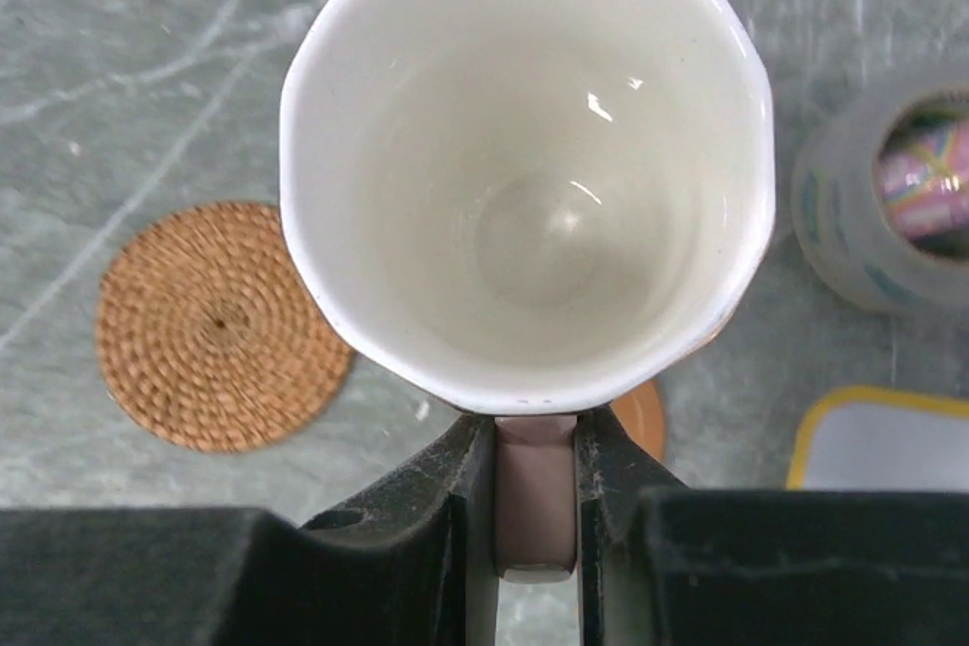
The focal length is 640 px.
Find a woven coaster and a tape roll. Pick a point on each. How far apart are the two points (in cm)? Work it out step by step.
Woven coaster: pixel (222, 351), depth ≈ 26.8 cm
Tape roll: pixel (888, 275), depth ≈ 26.8 cm
Offset in the image plane ≈ 28.4 cm
Depth offset = 26.8 - 26.8 = 0.0 cm
Total distance = √(offset in the image plane² + depth offset²) = √(28.4² + 0.0²) = 28.4 cm
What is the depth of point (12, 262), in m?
0.27
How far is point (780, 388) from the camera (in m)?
0.30
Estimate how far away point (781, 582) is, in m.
0.03
